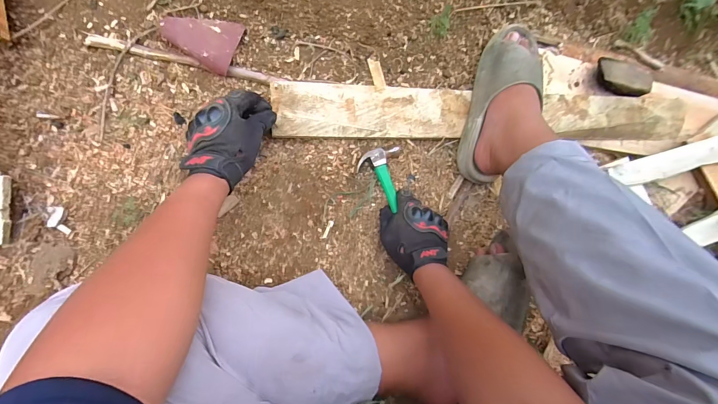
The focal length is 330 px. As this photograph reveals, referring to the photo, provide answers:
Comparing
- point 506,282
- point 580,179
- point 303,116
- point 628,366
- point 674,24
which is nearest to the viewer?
point 628,366

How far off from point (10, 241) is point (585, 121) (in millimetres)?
1010

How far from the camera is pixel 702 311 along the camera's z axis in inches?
10.06

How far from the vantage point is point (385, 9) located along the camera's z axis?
0.58m

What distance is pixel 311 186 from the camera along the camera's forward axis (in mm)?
564

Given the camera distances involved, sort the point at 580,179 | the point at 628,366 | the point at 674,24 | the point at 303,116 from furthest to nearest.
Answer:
the point at 674,24 → the point at 303,116 → the point at 580,179 → the point at 628,366

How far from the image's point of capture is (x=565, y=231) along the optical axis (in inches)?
14.21

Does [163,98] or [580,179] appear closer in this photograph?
[580,179]

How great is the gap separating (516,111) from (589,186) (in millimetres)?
176

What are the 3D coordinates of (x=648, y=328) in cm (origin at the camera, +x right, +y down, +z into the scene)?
(24.3, 10.6, 27.3)

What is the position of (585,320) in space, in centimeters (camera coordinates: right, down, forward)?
(22.2, 11.6, 31.9)

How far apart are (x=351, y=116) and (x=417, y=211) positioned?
19.7cm

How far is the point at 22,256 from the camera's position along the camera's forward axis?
0.44 metres

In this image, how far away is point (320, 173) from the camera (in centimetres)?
56.4

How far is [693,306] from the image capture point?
26.0 centimetres

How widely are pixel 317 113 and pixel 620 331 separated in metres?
0.47

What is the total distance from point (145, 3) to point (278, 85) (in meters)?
0.22

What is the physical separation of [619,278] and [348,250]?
0.36 m

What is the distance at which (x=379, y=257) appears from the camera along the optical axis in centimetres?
56.0

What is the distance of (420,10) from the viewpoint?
600 mm

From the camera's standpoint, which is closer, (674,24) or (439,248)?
(439,248)

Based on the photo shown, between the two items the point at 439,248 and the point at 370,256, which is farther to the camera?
the point at 370,256

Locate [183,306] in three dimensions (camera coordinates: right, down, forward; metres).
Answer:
(-0.158, 0.094, 0.293)
